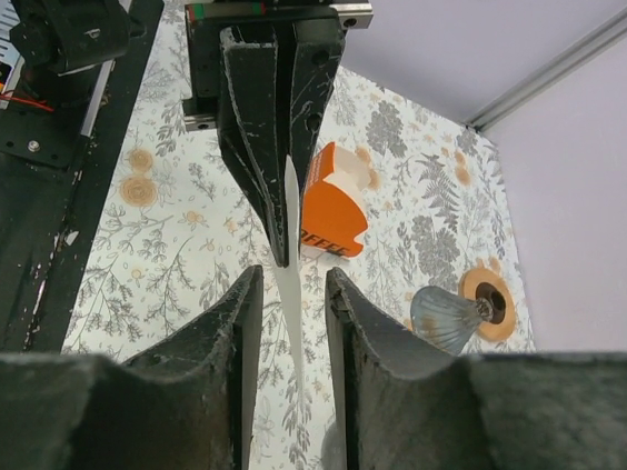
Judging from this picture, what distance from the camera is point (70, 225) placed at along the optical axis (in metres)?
0.44

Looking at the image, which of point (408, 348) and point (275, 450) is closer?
point (408, 348)

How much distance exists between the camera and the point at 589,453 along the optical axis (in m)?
0.03

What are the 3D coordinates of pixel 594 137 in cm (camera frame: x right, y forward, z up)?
(48.1, 75.2, 16.8)

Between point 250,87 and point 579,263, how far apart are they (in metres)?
0.73

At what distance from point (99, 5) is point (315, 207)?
28.5 centimetres

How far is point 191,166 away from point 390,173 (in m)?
0.34

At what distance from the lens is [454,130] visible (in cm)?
87.3

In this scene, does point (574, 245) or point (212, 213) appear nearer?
point (212, 213)

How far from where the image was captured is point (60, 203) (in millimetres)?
430

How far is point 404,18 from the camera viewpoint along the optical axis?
0.75 m

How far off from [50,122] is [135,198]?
11.5 centimetres

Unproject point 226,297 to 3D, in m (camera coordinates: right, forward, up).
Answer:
(-0.023, 0.115, -0.016)

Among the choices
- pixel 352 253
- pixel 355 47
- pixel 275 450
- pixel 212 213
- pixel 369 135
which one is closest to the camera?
pixel 275 450

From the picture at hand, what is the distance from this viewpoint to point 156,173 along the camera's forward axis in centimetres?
50.0

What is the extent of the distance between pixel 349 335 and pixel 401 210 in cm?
62.9

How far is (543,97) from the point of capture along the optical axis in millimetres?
858

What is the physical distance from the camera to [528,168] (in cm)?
85.3

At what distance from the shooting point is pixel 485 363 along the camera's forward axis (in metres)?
0.03

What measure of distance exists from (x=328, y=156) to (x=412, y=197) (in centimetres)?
29.8

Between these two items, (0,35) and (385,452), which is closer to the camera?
(385,452)

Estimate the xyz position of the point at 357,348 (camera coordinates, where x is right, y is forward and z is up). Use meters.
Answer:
(0.008, 0.083, -0.021)

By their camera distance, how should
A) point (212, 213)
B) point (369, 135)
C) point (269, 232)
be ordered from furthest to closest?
point (369, 135) > point (212, 213) > point (269, 232)
